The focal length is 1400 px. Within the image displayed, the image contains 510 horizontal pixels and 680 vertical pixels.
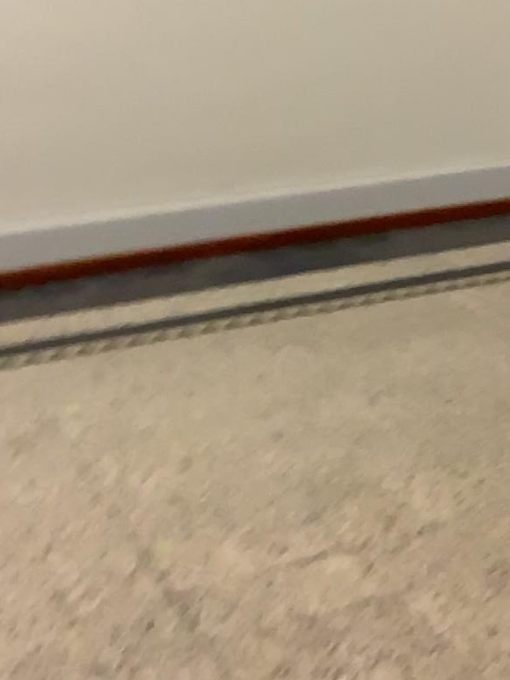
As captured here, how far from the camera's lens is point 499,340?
4261 mm

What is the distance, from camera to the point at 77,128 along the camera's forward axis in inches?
192

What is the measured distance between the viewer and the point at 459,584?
293 cm

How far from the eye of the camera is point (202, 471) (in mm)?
3474

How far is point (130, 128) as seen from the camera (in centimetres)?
495

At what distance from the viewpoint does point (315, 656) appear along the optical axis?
2711 mm

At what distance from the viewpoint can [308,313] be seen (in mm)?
4563

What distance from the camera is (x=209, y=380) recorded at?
405cm

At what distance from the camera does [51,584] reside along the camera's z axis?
2994 millimetres
